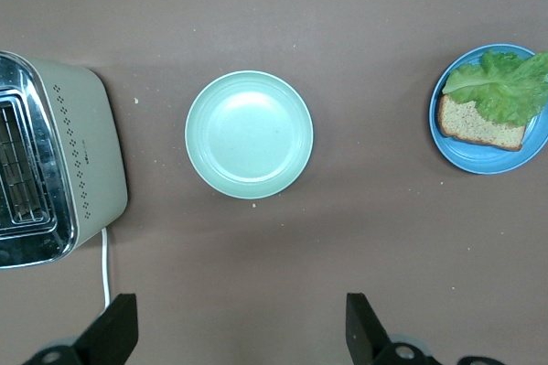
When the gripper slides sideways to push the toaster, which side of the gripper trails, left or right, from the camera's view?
Right
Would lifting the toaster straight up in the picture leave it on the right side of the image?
No
